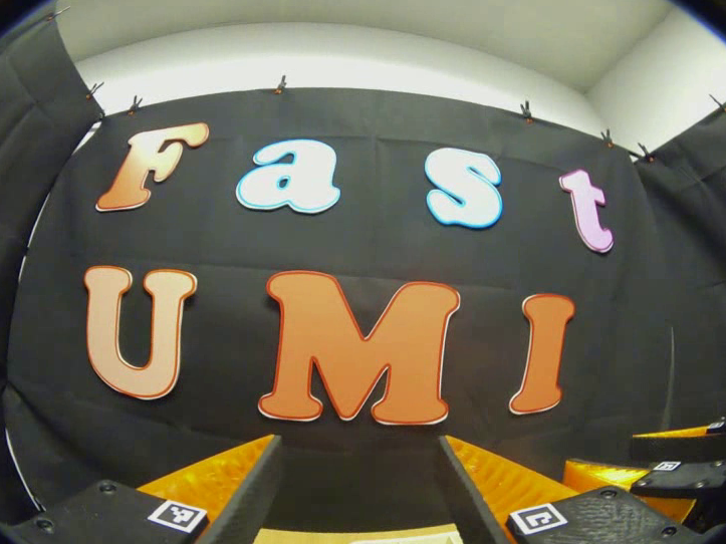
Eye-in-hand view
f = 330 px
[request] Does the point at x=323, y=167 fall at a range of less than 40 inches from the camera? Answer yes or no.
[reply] yes
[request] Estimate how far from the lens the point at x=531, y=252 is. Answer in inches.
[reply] 27.6 inches
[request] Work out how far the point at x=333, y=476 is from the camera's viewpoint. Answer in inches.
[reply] 20.7 inches
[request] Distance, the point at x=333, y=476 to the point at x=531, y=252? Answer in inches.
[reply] 28.5 inches
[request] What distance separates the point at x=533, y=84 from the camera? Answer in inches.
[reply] 48.2 inches
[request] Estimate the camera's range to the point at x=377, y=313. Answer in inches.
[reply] 24.3 inches
